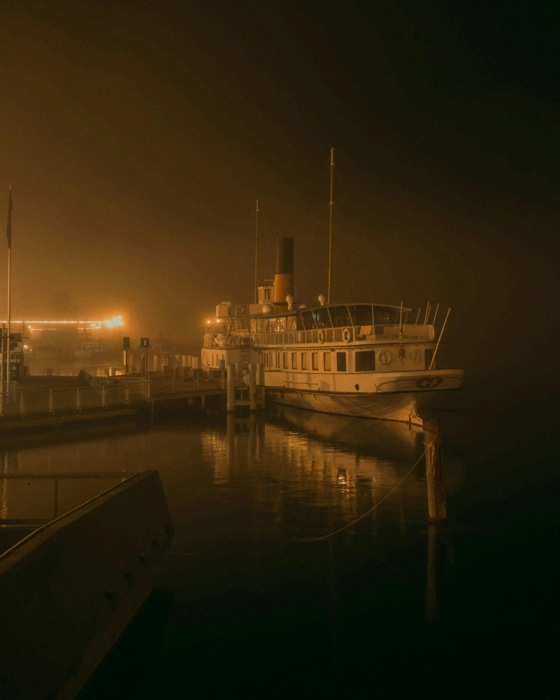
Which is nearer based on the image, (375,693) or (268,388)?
(375,693)

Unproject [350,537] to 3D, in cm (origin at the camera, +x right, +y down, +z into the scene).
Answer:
(168, 448, 1377)

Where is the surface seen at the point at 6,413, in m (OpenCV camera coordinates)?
(-12.07, 2.82, 25.47)

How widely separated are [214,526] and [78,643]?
29.8 feet

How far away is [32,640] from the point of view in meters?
4.87

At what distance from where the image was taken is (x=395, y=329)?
34.2 meters

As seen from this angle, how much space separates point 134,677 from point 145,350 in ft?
118

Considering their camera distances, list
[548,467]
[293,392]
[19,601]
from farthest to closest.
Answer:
1. [293,392]
2. [548,467]
3. [19,601]

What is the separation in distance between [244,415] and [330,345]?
7.87 metres

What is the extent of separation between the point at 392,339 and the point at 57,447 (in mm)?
18412

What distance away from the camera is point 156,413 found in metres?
36.8

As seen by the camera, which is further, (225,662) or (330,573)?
(330,573)

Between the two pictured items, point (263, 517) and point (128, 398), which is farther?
point (128, 398)

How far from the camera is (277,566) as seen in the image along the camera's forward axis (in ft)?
39.1

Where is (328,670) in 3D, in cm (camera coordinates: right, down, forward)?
(68, 456, 825)

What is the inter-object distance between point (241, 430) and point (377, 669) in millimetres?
24283

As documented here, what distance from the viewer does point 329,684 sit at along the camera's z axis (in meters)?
7.96

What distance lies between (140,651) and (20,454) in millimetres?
16498

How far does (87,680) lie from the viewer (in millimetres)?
6707

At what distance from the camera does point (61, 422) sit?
27.8m

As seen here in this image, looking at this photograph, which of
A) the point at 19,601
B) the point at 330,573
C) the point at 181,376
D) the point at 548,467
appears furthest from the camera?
the point at 181,376

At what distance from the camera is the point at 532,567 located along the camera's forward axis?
12.3 m

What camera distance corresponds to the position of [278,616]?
31.9ft
